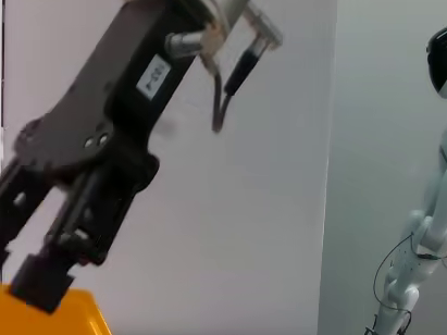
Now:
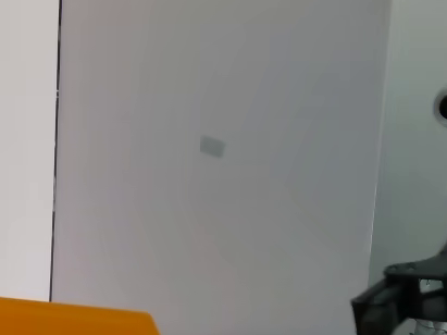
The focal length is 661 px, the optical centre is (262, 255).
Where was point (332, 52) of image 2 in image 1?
[280, 29]
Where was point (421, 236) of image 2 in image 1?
[385, 219]
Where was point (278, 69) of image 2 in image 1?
[227, 46]
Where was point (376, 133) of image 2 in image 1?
[327, 110]
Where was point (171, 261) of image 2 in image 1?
[124, 244]
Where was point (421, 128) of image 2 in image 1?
[383, 112]
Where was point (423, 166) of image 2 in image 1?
[385, 150]
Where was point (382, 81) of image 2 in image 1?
[331, 57]
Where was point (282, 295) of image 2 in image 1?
[237, 275]
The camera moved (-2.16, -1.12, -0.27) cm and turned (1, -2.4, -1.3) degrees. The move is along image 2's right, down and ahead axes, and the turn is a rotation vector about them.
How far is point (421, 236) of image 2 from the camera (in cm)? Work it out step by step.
Same point in image 1: (385, 219)
Lens distortion: small
With the camera's turn undone = (385, 219) rotated by (-1, 2.4, 1.3) degrees = (414, 233)
Parallax in x = 414 − 421 = -7 px, too small to triangulate
Estimated depth ≈ 227.2 cm
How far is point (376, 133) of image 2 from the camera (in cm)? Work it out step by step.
Same point in image 1: (327, 110)
Lens distortion: small
With the camera's turn undone = (327, 110) rotated by (-1, 2.4, 1.3) degrees = (358, 123)
Parallax in x = 358 − 376 = -18 px
Pixels from centre = 358 − 262 = 96 px
Depth = (focal length × move right − pixels from centre × move ahead) ÷ parallax = (661 × (-2.16) − 96 × (-0.27)) ÷ (-18) = (-1427.76 − (-25.92)) ÷ (-18) = -1401.84 ÷ (-18) = 77.9 cm
